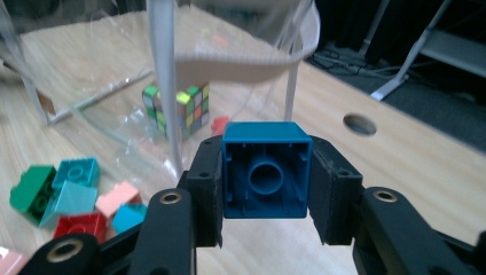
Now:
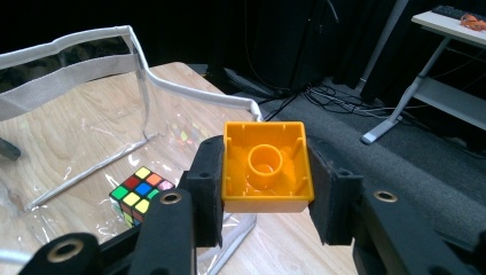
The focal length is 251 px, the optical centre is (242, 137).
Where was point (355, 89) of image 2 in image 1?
[359, 52]
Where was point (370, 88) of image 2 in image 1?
[375, 49]
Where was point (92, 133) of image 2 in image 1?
[108, 60]
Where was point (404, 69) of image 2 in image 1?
[410, 25]
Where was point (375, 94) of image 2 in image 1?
[379, 55]
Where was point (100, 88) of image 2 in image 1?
[109, 25]
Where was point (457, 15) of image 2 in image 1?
out of view
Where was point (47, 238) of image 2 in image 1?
[80, 142]
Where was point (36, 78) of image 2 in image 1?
out of view
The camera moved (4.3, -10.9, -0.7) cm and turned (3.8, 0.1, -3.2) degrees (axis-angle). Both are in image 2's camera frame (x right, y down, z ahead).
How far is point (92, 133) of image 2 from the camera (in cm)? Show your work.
Same point in image 1: (108, 60)
Lens distortion: small
With the camera's turn undone = (108, 60) rotated by (-3.8, -0.1, 3.2) degrees = (114, 71)
Disparity in y = 71 - 133 = -62 px
Pixels from centre = 71 - 137 = -66 px
Depth = (focal length × move down - pixels from centre × move ahead) / disparity = (251 × (-10.9) - (-66) × (-0.7)) / (-62) = (-2735.9 - 46.2) / (-62) = -2782.1 / (-62) = 44.9 cm
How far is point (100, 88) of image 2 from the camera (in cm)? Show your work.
Same point in image 1: (109, 25)
Lens distortion: small
With the camera's turn undone = (109, 25) rotated by (-3.8, -0.1, 3.2) degrees = (118, 37)
Disparity in y = 37 - 88 = -51 px
Pixels from centre = 37 - 137 = -100 px
Depth = (focal length × move down - pixels from centre × move ahead) / disparity = (251 × (-10.9) - (-100) × (-0.7)) / (-51) = (-2735.9 - 70) / (-51) = -2805.9 / (-51) = 55.0 cm
